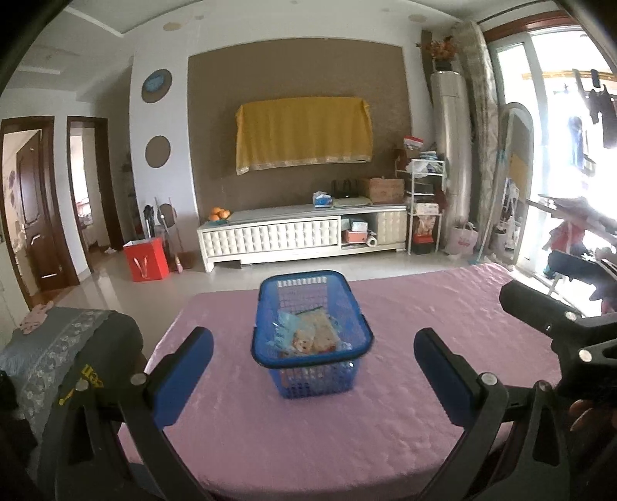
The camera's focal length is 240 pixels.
What is the distance between the camera and the pink tablecloth at pixel column 269, row 431?
A) 0.6 m
B) 1.2 m
C) 0.1 m
D) 0.3 m
Answer: D) 0.3 m
camera to the red bag at pixel column 146, row 258 distance pls
A) 3.4 m
B) 0.8 m
C) 7.1 m
D) 1.7 m
Answer: D) 1.7 m
Work out how far the white TV cabinet at pixel column 301, row 234 is from the camera's viewpoint.
A) 2.6 m
B) 1.8 m
C) 1.3 m
Answer: B) 1.8 m
